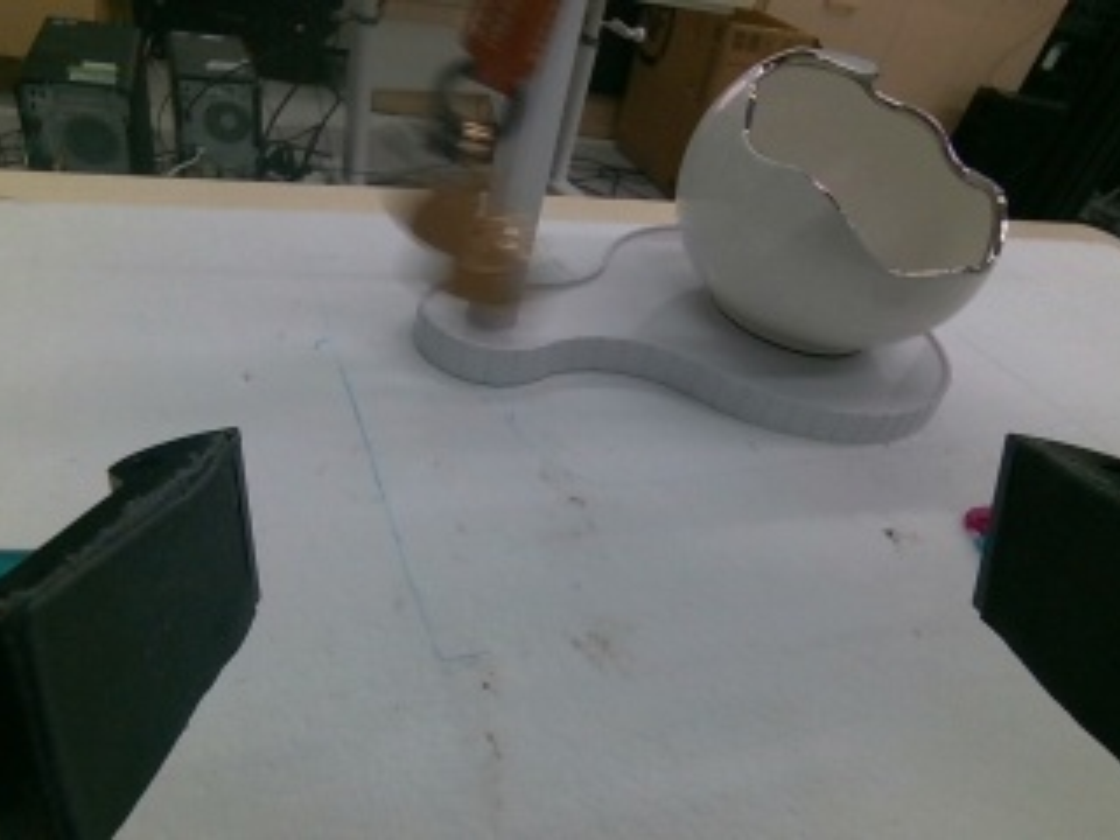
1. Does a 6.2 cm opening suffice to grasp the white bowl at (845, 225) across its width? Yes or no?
no
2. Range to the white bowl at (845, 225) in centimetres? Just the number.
27.1
